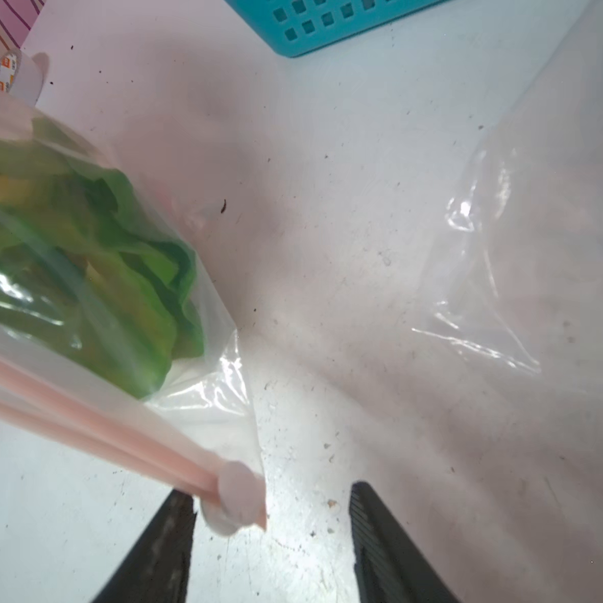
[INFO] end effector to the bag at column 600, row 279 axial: 4.8 centimetres
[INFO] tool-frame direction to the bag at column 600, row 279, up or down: up
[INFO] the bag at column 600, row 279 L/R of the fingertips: right
